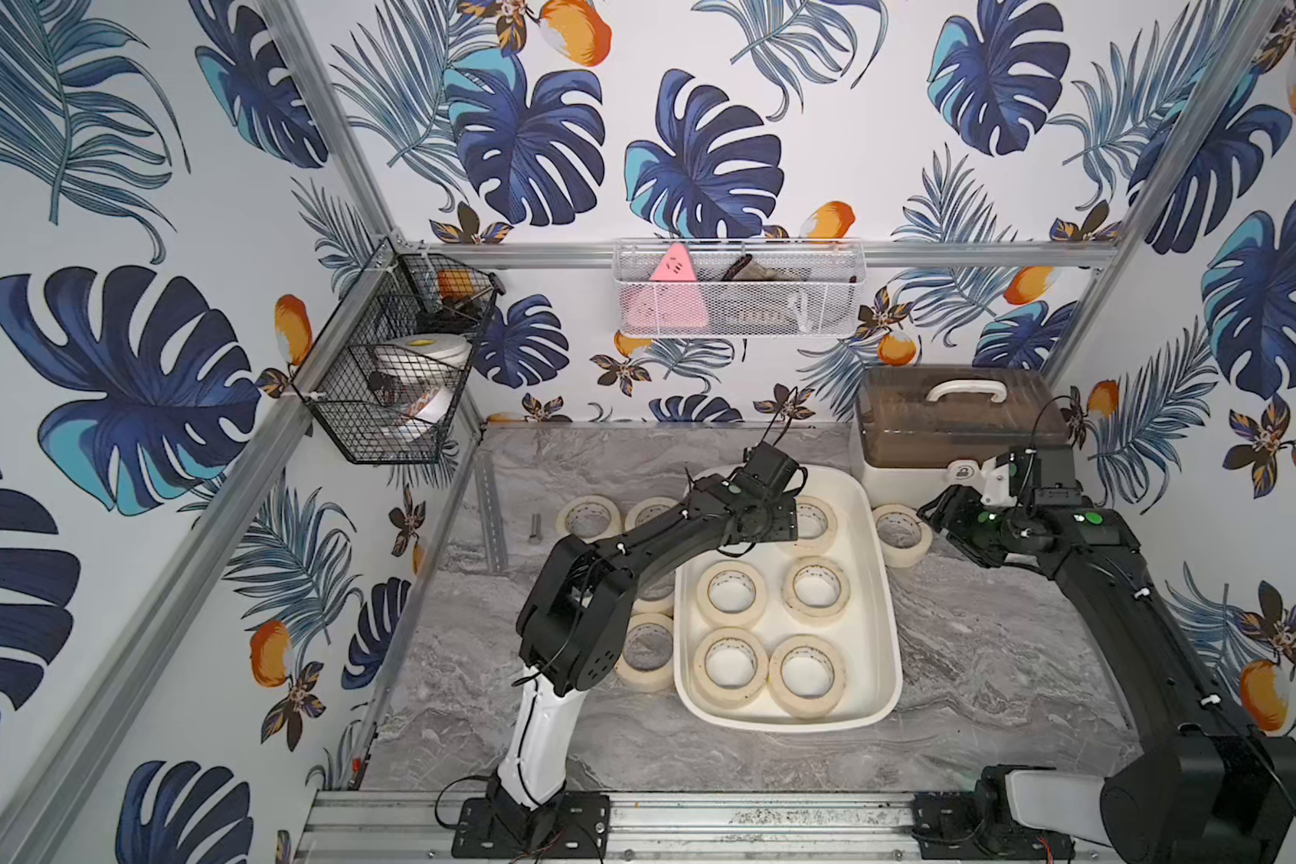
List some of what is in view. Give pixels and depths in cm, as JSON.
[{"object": "cream tape roll", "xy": [816, 590], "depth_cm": 97.5}, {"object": "cream tape roll", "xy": [731, 593], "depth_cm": 97.3}, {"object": "black wire basket", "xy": [387, 368], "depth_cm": 81.9}, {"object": "white object in black basket", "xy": [414, 388], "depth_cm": 84.8}, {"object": "cream tape roll", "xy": [795, 705], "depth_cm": 83.3}, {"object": "pink triangle in basket", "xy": [672, 299], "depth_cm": 89.9}]
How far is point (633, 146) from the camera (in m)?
0.833
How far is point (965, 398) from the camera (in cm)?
98.7
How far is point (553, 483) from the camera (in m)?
1.135
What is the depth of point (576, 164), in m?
0.854
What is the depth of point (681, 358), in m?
1.140
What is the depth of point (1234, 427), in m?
0.749
